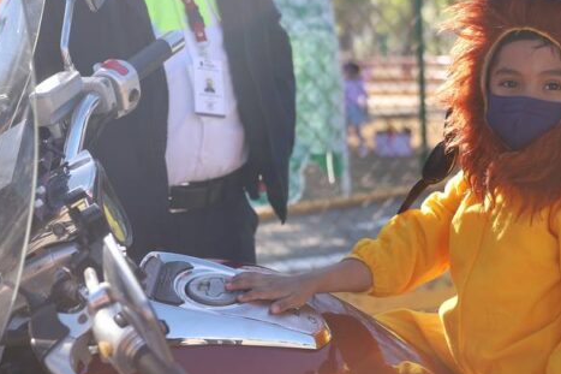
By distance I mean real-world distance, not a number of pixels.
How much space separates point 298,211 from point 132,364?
288 inches

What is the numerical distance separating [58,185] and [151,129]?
1.18m

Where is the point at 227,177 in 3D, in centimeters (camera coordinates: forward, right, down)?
(285, -14, -3)

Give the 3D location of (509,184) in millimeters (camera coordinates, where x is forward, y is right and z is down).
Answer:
(1792, 396, -4)

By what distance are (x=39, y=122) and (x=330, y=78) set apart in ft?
23.0

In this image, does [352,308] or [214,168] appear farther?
[214,168]

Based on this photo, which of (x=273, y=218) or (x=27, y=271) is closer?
(x=27, y=271)

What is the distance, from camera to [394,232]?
2.06 m

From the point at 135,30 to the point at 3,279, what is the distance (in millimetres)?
1376

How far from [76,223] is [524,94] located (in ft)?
2.68

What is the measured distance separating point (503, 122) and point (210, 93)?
3.54 ft

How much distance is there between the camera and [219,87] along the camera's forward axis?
2731mm

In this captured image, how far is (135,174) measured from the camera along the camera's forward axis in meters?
2.61

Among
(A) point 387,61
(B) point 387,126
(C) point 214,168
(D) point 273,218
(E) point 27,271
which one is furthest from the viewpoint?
(A) point 387,61

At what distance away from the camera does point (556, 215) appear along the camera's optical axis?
177 centimetres

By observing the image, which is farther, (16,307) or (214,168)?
(214,168)

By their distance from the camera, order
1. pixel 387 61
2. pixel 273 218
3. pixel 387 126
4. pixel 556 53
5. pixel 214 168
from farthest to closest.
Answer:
1. pixel 387 61
2. pixel 387 126
3. pixel 273 218
4. pixel 214 168
5. pixel 556 53

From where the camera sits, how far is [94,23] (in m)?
2.58

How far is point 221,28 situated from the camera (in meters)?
2.83

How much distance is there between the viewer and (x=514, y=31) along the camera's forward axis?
1.79 metres

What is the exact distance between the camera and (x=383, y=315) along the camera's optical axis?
2077 mm

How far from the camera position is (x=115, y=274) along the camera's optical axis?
114 centimetres

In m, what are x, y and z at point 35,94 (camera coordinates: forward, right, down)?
(1.32, -0.31, -0.12)
